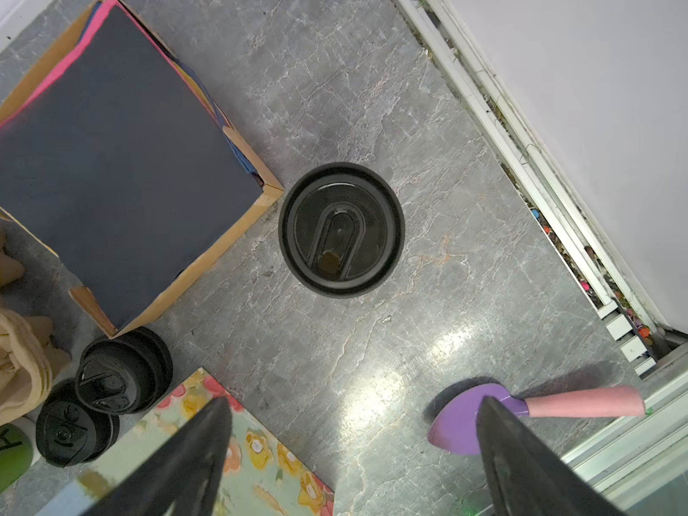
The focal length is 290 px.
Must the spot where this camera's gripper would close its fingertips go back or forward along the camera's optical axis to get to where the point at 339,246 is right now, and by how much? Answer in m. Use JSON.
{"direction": "forward", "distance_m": 0.100}

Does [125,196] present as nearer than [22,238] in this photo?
Yes

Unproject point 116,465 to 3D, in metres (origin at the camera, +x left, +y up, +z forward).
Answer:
(0.161, -0.137, 0.216)

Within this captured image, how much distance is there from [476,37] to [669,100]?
7.45 inches

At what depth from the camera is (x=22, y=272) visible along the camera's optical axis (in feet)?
1.12

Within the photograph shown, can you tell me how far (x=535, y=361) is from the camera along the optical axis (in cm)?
31.4

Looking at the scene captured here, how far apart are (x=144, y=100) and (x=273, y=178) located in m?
0.12

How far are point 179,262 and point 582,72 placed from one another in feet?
1.28

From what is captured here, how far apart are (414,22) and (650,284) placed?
0.39 metres

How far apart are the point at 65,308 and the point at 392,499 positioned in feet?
1.41

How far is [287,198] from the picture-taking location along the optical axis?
8.08 inches

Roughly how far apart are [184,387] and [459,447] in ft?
0.97

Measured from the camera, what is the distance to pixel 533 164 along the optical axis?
34.0 cm

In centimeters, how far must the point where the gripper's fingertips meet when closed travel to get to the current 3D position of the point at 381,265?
10.9

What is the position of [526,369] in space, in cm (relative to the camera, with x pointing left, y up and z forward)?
(-20.1, -11.4, 31.6)

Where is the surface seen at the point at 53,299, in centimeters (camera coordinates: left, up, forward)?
(33.2, -4.4, 34.4)

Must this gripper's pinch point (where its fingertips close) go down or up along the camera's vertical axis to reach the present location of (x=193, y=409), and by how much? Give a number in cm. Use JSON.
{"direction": "down", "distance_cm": 9.1}

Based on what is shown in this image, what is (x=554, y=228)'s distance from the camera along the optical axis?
0.32 m

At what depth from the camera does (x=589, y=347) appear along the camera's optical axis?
1.013 ft

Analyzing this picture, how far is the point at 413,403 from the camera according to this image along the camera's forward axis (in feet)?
1.08

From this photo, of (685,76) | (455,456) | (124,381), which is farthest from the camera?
(455,456)

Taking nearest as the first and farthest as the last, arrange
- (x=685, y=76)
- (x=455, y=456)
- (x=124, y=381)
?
(x=685, y=76) < (x=124, y=381) < (x=455, y=456)

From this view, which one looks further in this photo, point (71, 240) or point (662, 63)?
point (71, 240)

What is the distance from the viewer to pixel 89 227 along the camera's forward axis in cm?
28.1

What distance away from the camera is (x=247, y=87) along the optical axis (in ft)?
0.99

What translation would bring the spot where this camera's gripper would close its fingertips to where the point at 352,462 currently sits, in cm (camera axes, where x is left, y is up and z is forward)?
(-0.8, -17.4, 24.7)
